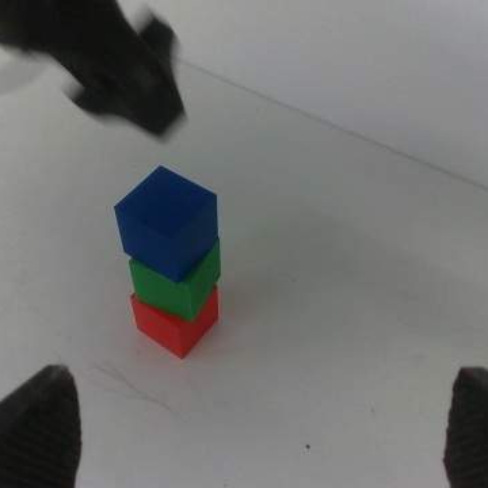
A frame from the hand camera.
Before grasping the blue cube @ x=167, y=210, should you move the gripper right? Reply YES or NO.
NO.
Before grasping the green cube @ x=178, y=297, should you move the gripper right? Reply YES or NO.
NO.
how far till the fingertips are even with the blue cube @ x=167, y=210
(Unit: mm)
286 millimetres.
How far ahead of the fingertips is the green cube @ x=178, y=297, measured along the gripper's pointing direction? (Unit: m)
0.305 metres.
